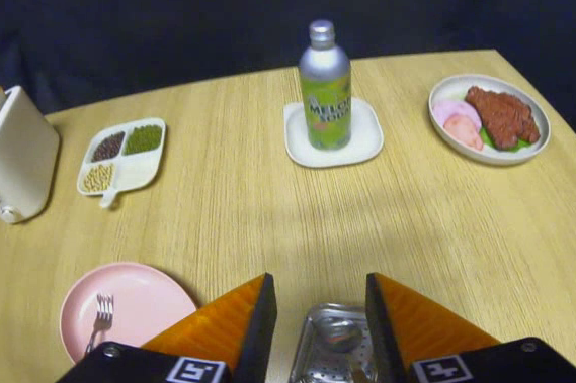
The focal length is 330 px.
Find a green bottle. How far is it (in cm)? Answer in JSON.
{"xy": [324, 64], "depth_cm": 35.6}
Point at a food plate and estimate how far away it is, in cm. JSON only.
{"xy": [449, 91], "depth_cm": 52.2}
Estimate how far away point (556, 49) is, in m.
0.687
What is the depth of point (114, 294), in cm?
31.0
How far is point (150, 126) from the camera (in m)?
0.526
